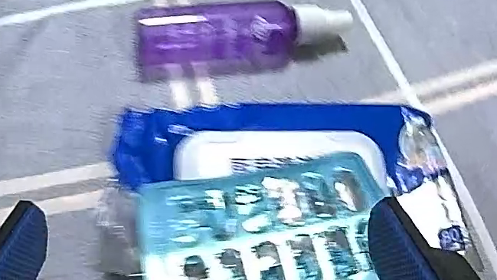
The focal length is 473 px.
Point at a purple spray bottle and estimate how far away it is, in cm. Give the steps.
Location: (217, 37)
Edge pixels: (242, 1), (246, 73)
Size in the image = √((246 - 242)² + (73 - 1)²) = 72 px
Actual size ≈ 4.1 cm
Depth = focal length × actual size / size in the image = 473 × 4.1 / 72 = 26.9 cm
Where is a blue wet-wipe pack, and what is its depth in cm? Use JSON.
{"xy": [286, 139], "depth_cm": 20.7}
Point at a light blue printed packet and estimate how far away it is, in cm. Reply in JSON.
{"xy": [256, 258], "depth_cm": 16.0}
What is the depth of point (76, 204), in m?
0.215
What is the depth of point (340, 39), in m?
0.287
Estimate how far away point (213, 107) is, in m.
0.233
